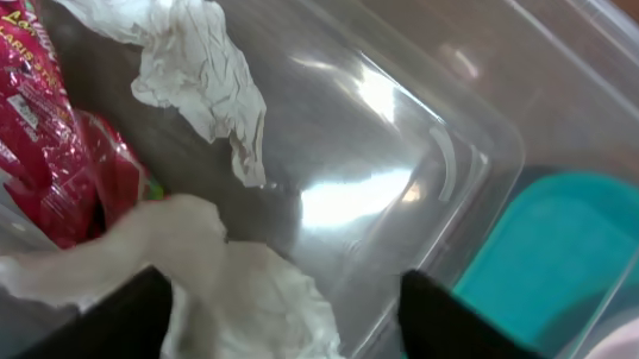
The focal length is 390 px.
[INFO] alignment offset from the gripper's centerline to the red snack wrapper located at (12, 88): left by 10.7 cm, up by 2.7 cm
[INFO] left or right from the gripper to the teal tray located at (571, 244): right
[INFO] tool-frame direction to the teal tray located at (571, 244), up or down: down
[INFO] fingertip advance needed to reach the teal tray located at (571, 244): 9.2 cm
